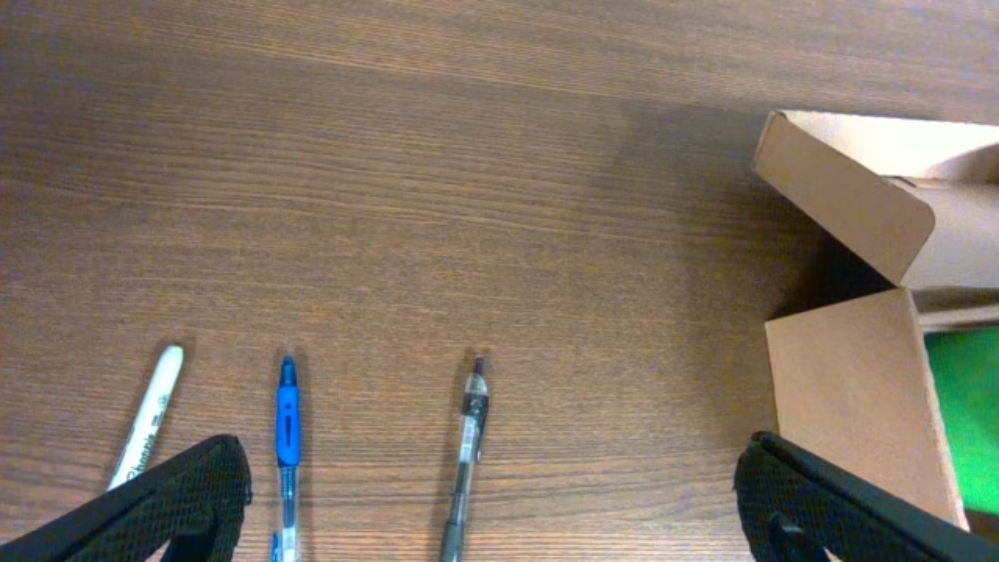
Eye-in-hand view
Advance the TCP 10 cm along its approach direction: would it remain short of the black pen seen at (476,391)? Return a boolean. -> true
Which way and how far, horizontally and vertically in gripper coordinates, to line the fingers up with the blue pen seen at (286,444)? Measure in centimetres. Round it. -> Go 11 cm left and 12 cm down.
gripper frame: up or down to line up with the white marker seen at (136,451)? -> Shift down.
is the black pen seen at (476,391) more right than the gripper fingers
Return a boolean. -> false
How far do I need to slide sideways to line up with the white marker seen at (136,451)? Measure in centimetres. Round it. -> Best guess: 18 cm left.
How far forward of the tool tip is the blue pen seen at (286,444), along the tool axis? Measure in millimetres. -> 127 mm forward.
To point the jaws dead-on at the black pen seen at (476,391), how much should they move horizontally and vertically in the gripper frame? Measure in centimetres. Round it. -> Shift 1 cm left and 11 cm down.
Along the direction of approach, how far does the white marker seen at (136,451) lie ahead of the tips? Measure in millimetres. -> Approx. 117 mm.
